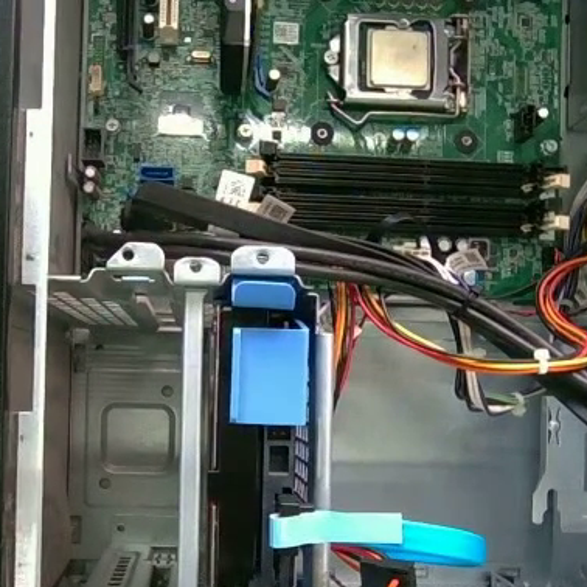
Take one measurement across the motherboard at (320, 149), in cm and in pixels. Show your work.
Real span ≈ 24.2 cm
Opposite edges: (83, 149), (559, 149)
Apparent span = 559 - 83 = 476 px
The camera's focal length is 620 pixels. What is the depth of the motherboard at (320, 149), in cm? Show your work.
Depth = focal length · real span / apparent span = 620 · 24.2 / 476 = 31.5 cm
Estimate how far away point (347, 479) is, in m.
0.33
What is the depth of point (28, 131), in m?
0.15
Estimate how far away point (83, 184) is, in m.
0.30
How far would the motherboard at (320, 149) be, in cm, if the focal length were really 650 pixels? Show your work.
Depth = focal length · real span / apparent span = 650 · 24.2 / 476 = 33.0 cm
